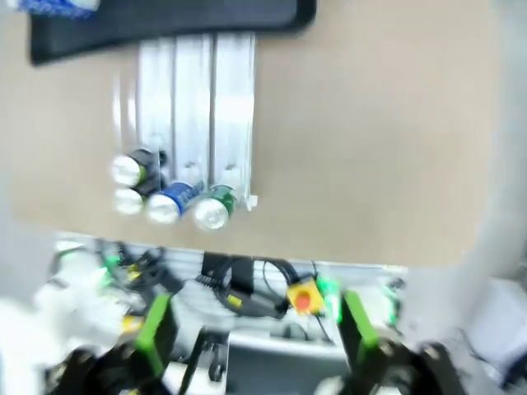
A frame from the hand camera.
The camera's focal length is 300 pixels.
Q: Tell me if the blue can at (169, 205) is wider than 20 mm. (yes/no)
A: yes
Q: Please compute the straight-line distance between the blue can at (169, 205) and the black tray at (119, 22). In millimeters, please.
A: 368 mm
